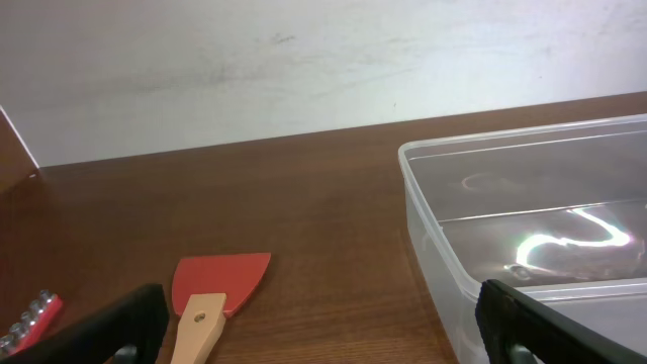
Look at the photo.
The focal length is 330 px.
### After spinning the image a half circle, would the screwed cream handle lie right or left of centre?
Right

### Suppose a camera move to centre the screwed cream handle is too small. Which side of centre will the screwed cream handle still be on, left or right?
Left

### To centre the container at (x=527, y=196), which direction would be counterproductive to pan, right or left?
Left

